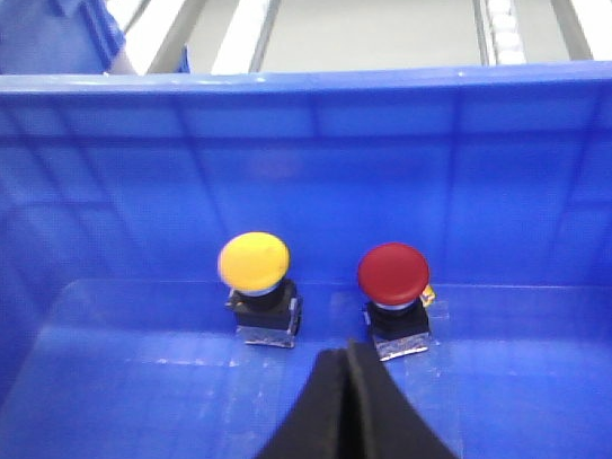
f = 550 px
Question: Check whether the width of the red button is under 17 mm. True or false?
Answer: False.

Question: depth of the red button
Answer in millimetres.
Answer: 297

